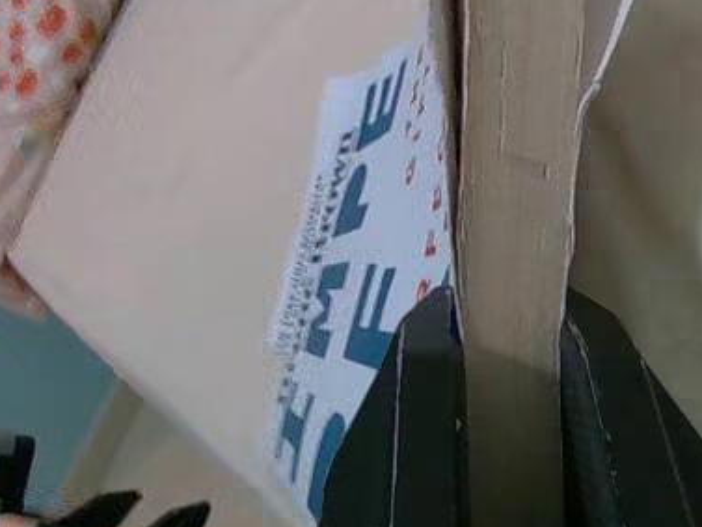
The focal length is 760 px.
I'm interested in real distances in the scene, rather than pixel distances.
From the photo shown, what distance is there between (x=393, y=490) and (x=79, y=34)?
1.062 metres

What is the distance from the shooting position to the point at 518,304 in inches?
3.29

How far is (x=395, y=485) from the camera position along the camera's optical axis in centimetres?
7.1

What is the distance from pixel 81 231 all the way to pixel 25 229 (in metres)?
0.230

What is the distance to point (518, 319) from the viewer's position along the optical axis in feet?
0.275

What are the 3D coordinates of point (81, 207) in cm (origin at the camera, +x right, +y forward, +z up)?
(-26.2, 77.7, 5.6)

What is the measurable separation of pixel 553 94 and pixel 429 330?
31mm

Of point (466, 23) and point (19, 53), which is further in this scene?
point (19, 53)

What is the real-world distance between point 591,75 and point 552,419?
44 millimetres

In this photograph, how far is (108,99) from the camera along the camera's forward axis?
2.847 ft

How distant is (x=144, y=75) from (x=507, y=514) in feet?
2.602

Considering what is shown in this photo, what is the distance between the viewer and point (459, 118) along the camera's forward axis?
0.086m

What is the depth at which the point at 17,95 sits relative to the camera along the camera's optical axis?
1.025 metres

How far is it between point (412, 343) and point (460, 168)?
21mm

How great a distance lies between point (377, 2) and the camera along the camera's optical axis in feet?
1.412

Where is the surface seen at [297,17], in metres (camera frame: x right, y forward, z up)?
(-0.039, 0.554, 0.181)

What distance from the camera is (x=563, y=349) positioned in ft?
0.281

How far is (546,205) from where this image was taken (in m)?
0.083

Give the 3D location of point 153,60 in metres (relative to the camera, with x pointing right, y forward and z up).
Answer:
(-0.204, 0.808, 0.213)
